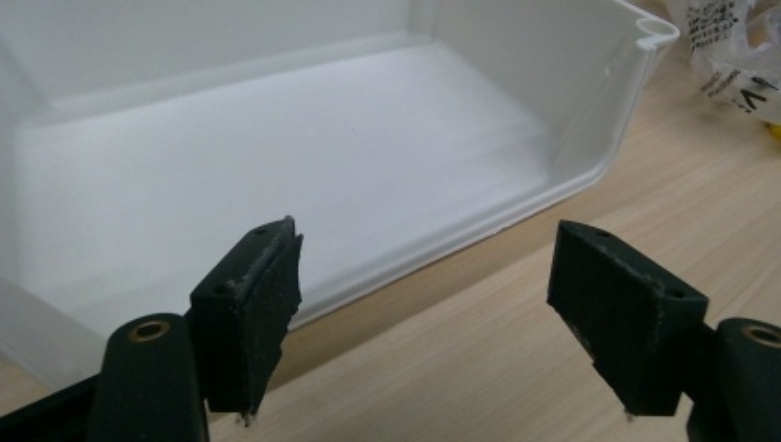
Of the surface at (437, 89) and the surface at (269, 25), the surface at (269, 25) is higher.
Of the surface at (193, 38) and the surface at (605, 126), the surface at (605, 126) is higher.
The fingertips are 0.06 m off the table.
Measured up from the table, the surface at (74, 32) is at 0.04 m.
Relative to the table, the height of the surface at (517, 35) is 0.04 m.
